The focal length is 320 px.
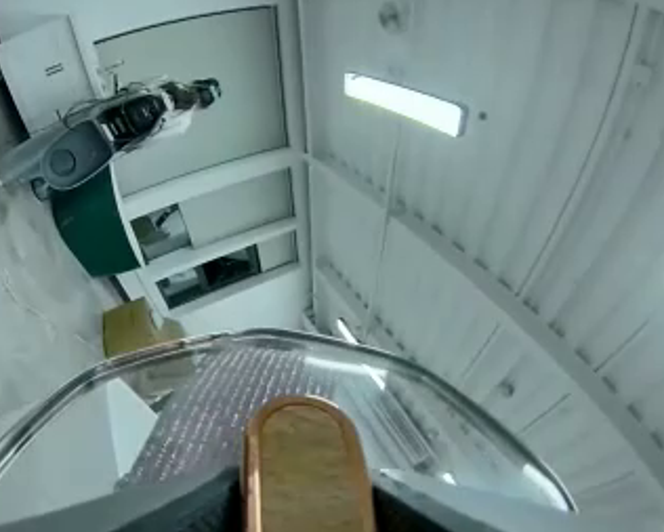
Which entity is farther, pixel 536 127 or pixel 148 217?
pixel 148 217

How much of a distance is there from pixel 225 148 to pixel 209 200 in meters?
0.66

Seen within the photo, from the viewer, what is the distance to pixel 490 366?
2540 mm

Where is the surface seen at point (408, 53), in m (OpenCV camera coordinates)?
(0.588, -1.604, 2.213)

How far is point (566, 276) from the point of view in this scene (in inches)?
69.41

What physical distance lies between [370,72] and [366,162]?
87.1 cm

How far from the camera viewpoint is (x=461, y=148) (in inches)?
85.60

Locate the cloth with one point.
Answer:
[227,406]

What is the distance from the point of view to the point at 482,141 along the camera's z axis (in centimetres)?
200.4

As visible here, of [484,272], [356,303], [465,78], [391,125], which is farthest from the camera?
[356,303]

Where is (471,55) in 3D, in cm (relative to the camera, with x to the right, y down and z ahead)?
(88.5, -134.1, 180.7)

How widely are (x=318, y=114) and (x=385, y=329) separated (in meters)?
2.70

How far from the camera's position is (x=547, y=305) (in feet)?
6.35

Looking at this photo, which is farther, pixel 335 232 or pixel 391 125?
pixel 335 232

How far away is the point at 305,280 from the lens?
5.17 metres

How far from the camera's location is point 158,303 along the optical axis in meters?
3.94

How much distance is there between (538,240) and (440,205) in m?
0.86

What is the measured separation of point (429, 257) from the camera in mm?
2871
